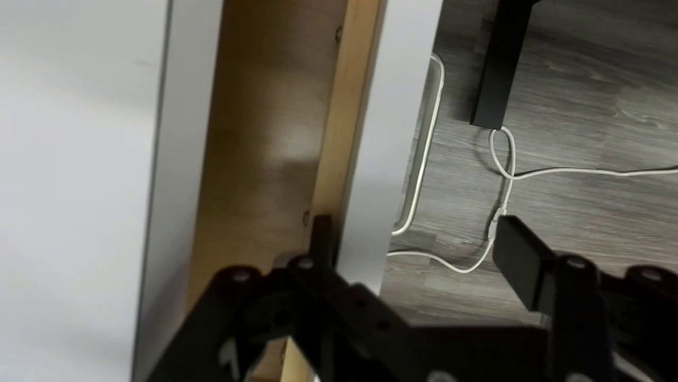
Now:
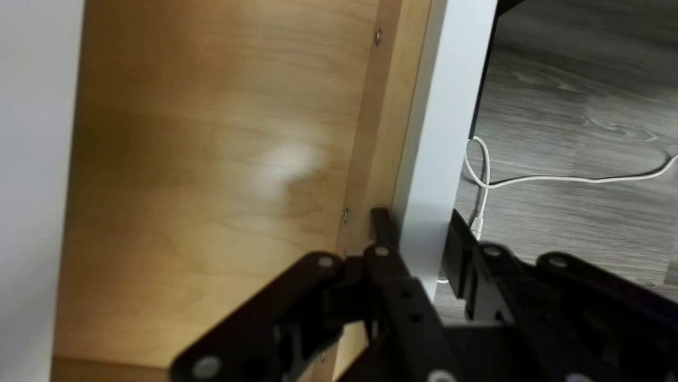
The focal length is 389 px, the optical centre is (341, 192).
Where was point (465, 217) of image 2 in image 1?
[488, 208]
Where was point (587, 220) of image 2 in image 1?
[611, 213]
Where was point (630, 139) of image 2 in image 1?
[661, 131]
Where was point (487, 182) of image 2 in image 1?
[512, 173]
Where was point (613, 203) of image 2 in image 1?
[639, 197]
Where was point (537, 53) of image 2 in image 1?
[570, 41]
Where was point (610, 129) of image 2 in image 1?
[642, 121]
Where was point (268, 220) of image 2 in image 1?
hidden
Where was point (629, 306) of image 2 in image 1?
on the gripper
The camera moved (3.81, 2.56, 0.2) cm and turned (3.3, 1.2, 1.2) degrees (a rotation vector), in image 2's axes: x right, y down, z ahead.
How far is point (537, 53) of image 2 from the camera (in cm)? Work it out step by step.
Same point in image 1: (570, 41)
Lens distortion: small
With the camera's turn undone = (570, 41) rotated by (-3.3, -1.2, -1.2) degrees = (552, 63)
Disparity in x = 552 - 537 = 15 px
Pixels from centre = 552 - 341 = 211 px
Depth = (focal length * move right - pixels from centre * move ahead) / disparity = (389 * 3.81 - 211 * 0.2) / 15 = (1482.09 - 42.2) / 15 = 1439.89 / 15 = 96.0 cm
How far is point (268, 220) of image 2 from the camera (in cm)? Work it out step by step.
Same point in image 1: hidden, so can't triangulate
Depth ≈ 22.0 cm
